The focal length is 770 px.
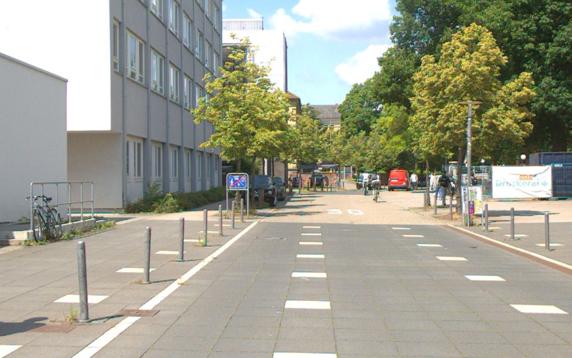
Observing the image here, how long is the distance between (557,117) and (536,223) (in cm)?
2410

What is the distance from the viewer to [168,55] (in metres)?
40.7

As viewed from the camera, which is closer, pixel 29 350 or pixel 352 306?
pixel 29 350

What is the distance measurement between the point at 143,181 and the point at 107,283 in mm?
24933

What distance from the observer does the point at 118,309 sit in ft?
29.7

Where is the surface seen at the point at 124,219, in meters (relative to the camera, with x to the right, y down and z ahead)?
(-5.80, 1.38, 27.60)

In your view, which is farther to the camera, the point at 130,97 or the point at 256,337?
the point at 130,97

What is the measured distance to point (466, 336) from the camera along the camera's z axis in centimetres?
764

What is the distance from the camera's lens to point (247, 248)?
1693 centimetres

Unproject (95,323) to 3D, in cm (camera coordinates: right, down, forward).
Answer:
(-199, 144, 800)

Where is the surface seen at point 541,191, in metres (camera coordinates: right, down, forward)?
(14.53, 0.69, 43.66)

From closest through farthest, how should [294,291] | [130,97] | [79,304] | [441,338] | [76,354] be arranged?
[76,354] < [441,338] < [79,304] < [294,291] < [130,97]

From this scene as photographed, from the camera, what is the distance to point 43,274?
39.6 feet

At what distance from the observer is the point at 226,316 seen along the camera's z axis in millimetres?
8621

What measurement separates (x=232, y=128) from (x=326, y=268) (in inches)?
626

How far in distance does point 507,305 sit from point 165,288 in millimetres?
4569

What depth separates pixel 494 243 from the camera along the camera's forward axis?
1896 cm

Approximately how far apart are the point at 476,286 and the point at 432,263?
2.88 meters

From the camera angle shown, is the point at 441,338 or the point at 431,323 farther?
the point at 431,323

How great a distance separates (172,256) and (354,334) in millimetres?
7895

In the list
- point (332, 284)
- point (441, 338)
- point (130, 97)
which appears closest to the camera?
point (441, 338)

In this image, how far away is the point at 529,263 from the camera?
1460 centimetres

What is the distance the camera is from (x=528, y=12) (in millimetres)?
49977
